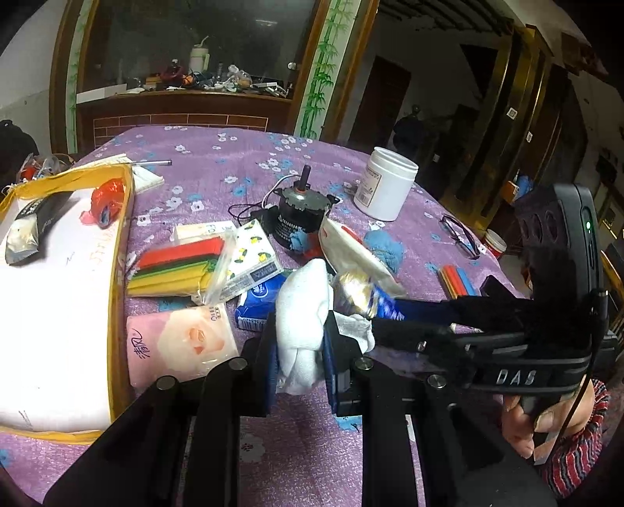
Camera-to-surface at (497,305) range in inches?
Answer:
roughly 5.1 inches
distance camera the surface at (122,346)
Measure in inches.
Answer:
roughly 4.8 inches
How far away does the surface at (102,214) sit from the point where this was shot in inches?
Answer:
roughly 7.8 inches
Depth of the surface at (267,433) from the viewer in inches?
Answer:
roughly 4.8 inches
